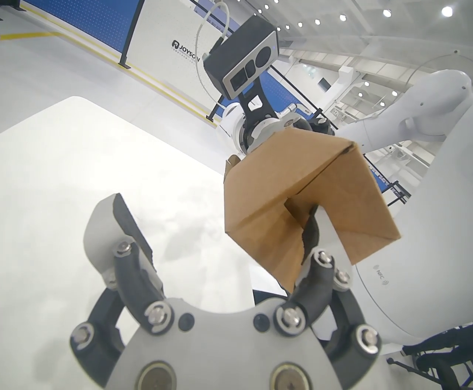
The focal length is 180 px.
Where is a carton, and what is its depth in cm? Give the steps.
Position in the image: (280, 178)
Endpoints: (234, 240), (369, 170)
Apparent size = sqrt((369 - 234)^2 + (240 - 170)^2) = 152 px
Physical size ≈ 8.3 cm
Distance = focal length * physical size / apparent size = 180 * 8.3 / 152 = 9.8 cm
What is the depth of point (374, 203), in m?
0.100
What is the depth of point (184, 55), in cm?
238.6
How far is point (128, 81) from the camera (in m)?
2.205
